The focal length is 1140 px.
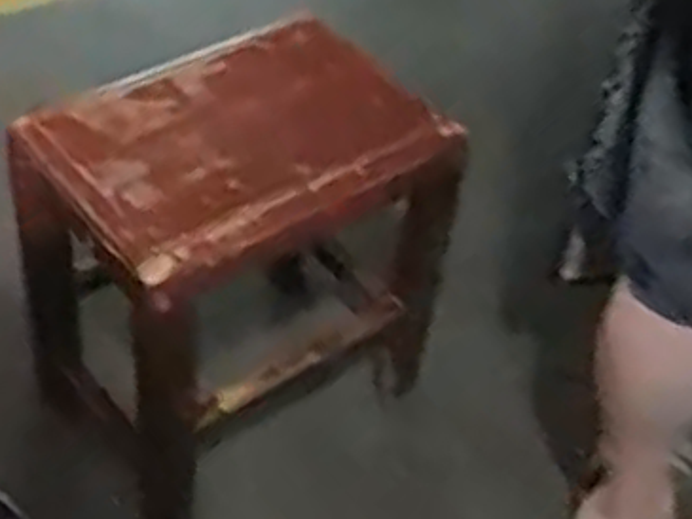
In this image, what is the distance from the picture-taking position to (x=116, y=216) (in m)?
0.94

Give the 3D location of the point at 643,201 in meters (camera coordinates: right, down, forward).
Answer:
(0.247, -0.049, 0.966)

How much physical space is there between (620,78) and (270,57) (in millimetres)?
345

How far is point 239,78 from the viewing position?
1.09 metres

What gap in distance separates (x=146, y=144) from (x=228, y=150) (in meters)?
0.07

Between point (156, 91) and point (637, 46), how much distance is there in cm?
43.6

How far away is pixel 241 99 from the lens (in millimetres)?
1063

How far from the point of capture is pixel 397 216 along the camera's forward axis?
115.4 centimetres

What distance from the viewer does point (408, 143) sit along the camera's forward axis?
1.06 meters

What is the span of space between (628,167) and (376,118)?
0.24 metres

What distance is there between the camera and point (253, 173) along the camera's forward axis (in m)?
1.01

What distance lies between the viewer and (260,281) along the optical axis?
143.1cm

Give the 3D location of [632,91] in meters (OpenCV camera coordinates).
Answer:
(0.232, -0.138, 0.937)

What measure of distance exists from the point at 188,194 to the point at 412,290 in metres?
0.30

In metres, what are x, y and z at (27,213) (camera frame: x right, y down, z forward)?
(-0.321, -0.047, 1.135)

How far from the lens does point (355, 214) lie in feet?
3.90

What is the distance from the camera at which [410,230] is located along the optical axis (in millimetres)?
1151

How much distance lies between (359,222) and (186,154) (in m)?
0.24
